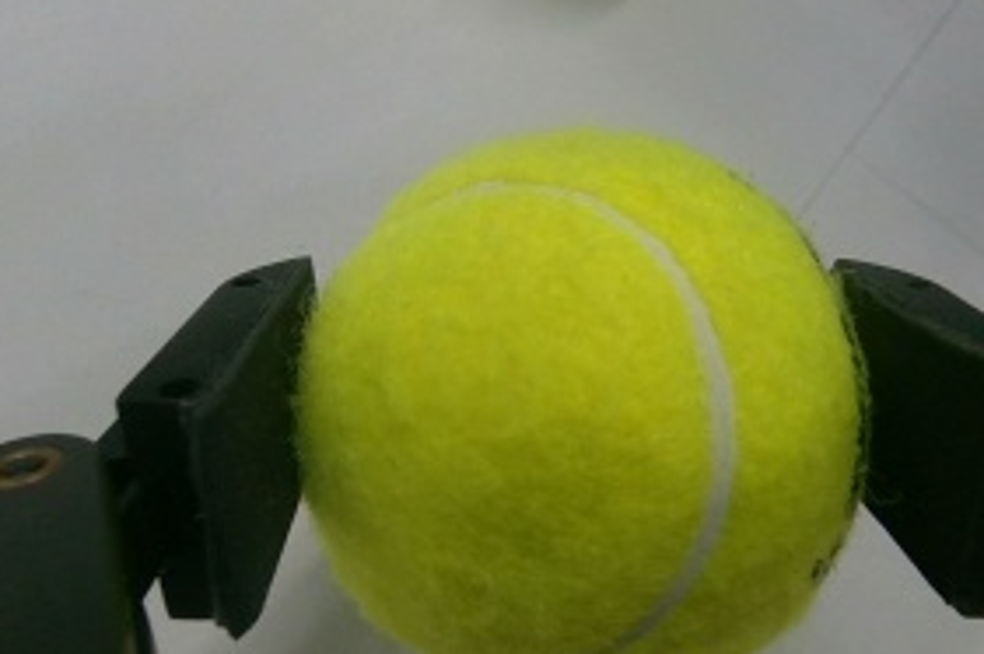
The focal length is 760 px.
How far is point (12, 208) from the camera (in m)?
0.147
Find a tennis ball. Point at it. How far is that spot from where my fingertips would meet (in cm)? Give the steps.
Where the fingertips would meet: at (554, 344), depth ~ 10.8 cm
Tennis ball: at (579, 400), depth ~ 7.7 cm
Forward = object depth - fingertip depth = 7.7 - 10.8 = -3.1 cm
Right of the fingertips ~ 0.1 cm
Down from the fingertips ~ 0.7 cm
Total distance = sqrt(forward**2 + right**2 + down**2) = sqrt((-3.1)**2 + 0.1**2 + 0.7**2) = 3.2 cm
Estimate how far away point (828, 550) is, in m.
0.088
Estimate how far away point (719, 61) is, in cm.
20.7
